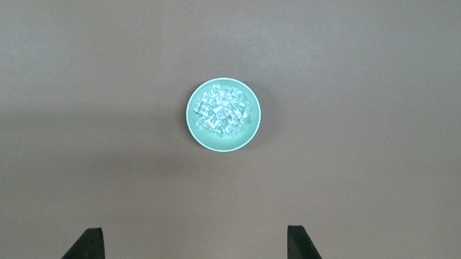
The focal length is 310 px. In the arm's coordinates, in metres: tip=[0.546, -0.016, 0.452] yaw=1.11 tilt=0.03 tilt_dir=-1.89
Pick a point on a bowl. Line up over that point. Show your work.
Bowl: at (226, 143)
Where the gripper would land: (215, 122)
Error right in the image ≈ 0.019 m
Error up in the image ≈ -0.039 m
Image right, in the arm's axes = (cos(yaw), sin(yaw)) = (cos(1.11), sin(1.11)) = (0.445, 0.896)
Image up, in the arm's axes = (-sin(yaw), cos(yaw)) = (-0.896, 0.445)
Move = error right · image right + error up · image up = 0.019 · (0.445, 0.896) + (-0.039) · (-0.896, 0.445) = (0.043, 0.000) m
Target = tip + move = (0.546, -0.016) + (0.043, 0.000) = (0.589, -0.016) m
Length of the move = √(0.043² + 0.000²) = 0.043 m
Lined up before moving (within 0.02 m)? 0.043 ≥ 0.02, so no
